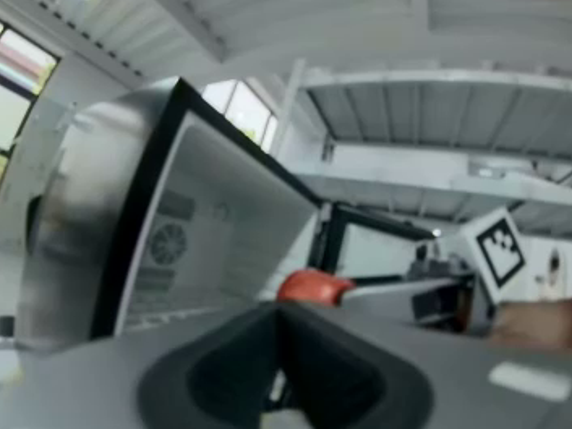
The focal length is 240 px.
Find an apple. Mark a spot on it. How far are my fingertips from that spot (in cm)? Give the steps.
Where the fingertips would meet: at (291, 291), depth ≈ 11.0 cm
Apple: at (315, 288), depth ≈ 17.8 cm
Ahead = object depth - fingertip depth = 17.8 - 11.0 = 6.8 cm
Right of the fingertips ≈ 2.3 cm
Down from the fingertips ≈ 3.1 cm
Straight-line distance = √(ahead² + right² + down²) = √(6.8² + 2.3² + 3.1²) = 7.8 cm
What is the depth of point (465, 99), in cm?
83.1
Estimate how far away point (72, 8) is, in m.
2.047
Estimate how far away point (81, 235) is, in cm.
19.5
